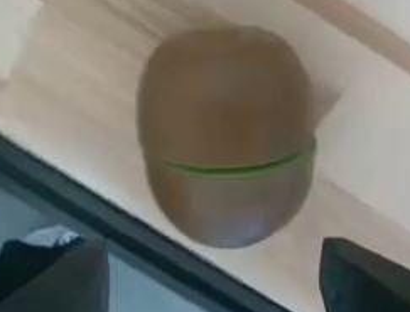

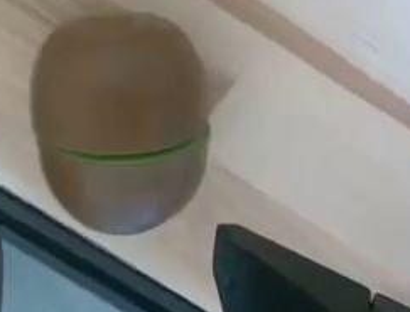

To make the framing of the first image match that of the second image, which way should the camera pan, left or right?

right

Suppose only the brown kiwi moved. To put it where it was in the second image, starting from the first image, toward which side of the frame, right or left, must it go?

left

